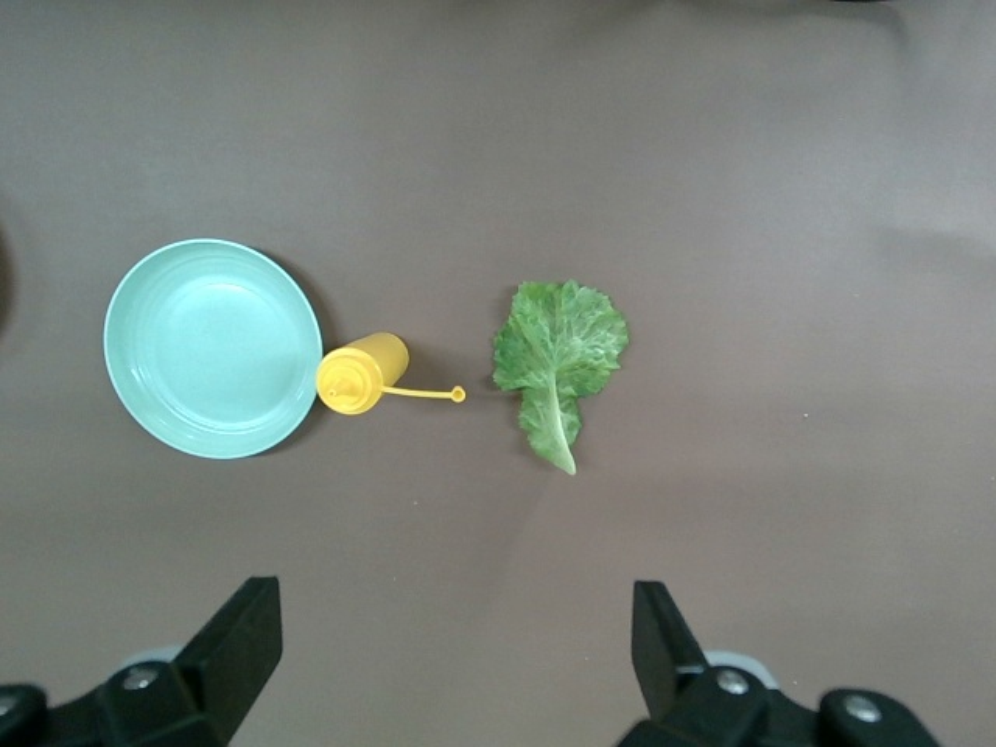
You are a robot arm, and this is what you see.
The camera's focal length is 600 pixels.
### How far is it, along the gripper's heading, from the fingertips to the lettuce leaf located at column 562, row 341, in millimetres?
383mm.

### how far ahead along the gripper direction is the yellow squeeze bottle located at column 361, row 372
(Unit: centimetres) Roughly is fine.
26cm.

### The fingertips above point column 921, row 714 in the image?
Yes.

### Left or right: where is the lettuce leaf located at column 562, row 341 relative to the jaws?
Right.

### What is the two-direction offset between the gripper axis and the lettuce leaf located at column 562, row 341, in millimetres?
69mm right; 47mm up.

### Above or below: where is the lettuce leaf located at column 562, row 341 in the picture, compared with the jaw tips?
Above.

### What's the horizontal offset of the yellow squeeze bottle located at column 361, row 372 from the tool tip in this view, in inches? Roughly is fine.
3in left.

